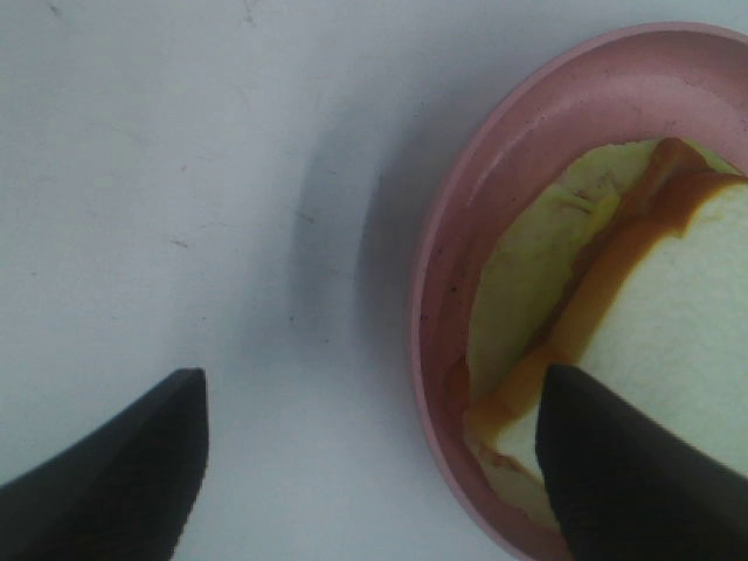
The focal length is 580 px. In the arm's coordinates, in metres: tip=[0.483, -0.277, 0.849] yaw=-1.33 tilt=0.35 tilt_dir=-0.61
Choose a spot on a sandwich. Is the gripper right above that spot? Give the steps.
Sandwich: at (660, 340)
Spot straight below the gripper: (300, 309)
Offset right in the picture: about 0.108 m
Offset up in the picture: about -0.004 m
Picture right, in the arm's axes = (cos(yaw), sin(yaw)) = (cos(-1.33), sin(-1.33)) = (0.238, -0.971)
Picture up, in the arm's axes = (-sin(yaw), cos(yaw)) = (0.971, 0.238)
Move = offset right * picture right + offset up * picture up = 0.108 * (0.238, -0.971) + (-0.004) * (0.971, 0.238) = (0.022, -0.106) m
Target = tip + move = (0.483, -0.277) + (0.022, -0.106) = (0.505, -0.383) m
Distance to move = sqrt(0.022^2 + (-0.106)^2) = 0.108 m
Lined up (within 0.02 m)? 0.108 >= 0.02, so no
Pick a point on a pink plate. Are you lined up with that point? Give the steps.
Pink plate: at (436, 292)
Spot straight below the gripper: (300, 309)
Offset right in the picture: about 0.050 m
Offset up in the picture: about 0.005 m
Picture right, in the arm's axes = (cos(yaw), sin(yaw)) = (cos(-1.33), sin(-1.33)) = (0.238, -0.971)
Picture up, in the arm's axes = (-sin(yaw), cos(yaw)) = (0.971, 0.238)
Move = offset right * picture right + offset up * picture up = 0.050 * (0.238, -0.971) + 0.005 * (0.971, 0.238) = (0.017, -0.047) m
Target = tip + move = (0.483, -0.277) + (0.017, -0.047) = (0.500, -0.324) m
Distance to move = sqrt(0.017^2 + (-0.047)^2) = 0.050 m
Lined up (within 0.02 m)? 0.050 >= 0.02, so no
